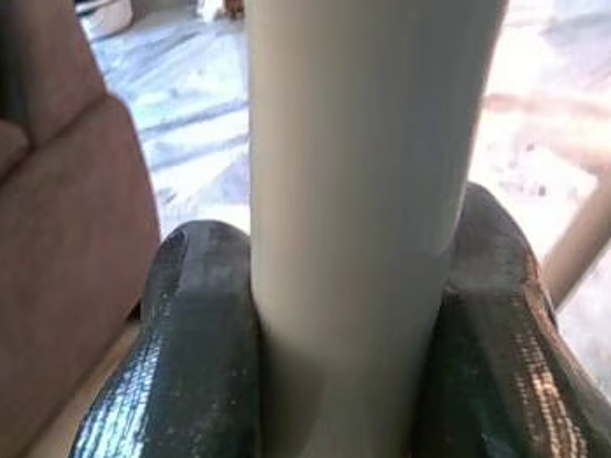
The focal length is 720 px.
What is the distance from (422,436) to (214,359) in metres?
0.027

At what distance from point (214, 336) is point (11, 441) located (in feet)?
3.314

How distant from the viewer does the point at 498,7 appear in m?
0.068

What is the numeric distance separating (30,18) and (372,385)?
995 mm

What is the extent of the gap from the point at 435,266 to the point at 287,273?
0.015 m

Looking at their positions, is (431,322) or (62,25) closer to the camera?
(431,322)

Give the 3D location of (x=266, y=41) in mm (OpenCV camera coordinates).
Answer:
(-4, -17, 64)

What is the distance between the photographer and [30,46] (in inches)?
37.29

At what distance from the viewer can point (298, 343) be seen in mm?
73

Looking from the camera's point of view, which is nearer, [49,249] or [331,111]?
[331,111]

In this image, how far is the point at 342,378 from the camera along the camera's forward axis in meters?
0.075

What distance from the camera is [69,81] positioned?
1.010m

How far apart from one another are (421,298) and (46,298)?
38.59 inches

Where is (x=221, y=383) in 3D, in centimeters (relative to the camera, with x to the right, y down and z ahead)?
(-0.8, 1.4, 6.3)

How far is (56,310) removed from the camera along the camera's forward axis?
3.272ft

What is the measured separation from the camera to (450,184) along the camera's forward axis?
66mm

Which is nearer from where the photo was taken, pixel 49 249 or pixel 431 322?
pixel 431 322

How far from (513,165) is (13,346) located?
100.9cm

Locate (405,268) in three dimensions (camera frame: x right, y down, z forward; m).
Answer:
(0.009, 0.004, 0.068)

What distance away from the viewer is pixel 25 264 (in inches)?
36.52

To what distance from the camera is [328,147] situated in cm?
6.2
